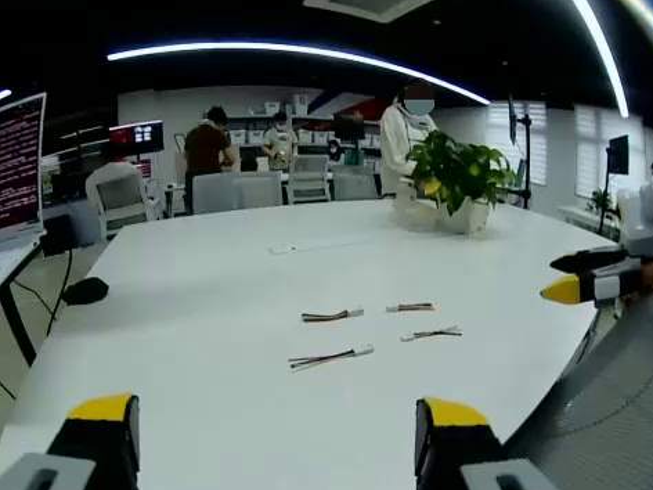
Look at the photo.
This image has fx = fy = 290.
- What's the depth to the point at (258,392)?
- Close to 26.3 cm.
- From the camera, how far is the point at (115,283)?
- The point at (115,283) sits about 48.4 cm away.
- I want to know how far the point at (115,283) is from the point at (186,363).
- approx 33.9 cm
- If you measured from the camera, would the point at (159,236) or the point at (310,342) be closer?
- I'd say the point at (310,342).
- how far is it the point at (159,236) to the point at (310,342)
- Straight line: 73.1 cm.
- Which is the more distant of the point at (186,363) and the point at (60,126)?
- The point at (60,126) is more distant.
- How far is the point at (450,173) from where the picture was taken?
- About 83.8 cm.
